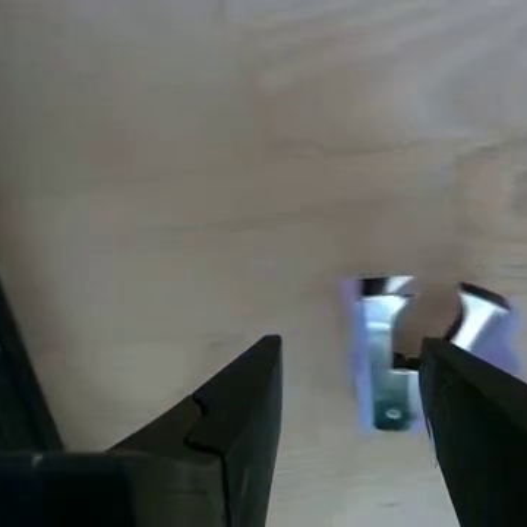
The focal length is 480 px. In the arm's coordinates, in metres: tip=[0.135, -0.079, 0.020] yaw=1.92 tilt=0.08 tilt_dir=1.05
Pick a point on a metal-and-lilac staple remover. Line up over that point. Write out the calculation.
Metal-and-lilac staple remover: at (385, 359)
Going straight down, the gripper lands at: (332, 286)
Offset right in the image ≈ 0.014 m
Offset up in the image ≈ -0.017 m
Image right, in the arm's axes = (cos(yaw), sin(yaw)) = (cos(1.92), sin(1.92)) = (-0.342, 0.940)
Image up, in the arm's axes = (-sin(yaw), cos(yaw)) = (-0.940, -0.342)
Move = offset right · image right + offset up · image up = 0.014 · (-0.342, 0.940) + (-0.017) · (-0.940, -0.342) = (0.011, 0.019) m
New position = tip + move = (0.135, -0.079) + (0.011, 0.019) = (0.146, -0.060) m
Length of the move = √(0.011² + 0.019²) = 0.022 m
Lined up already (within 0.02 m)? 0.022 ≥ 0.02, so no
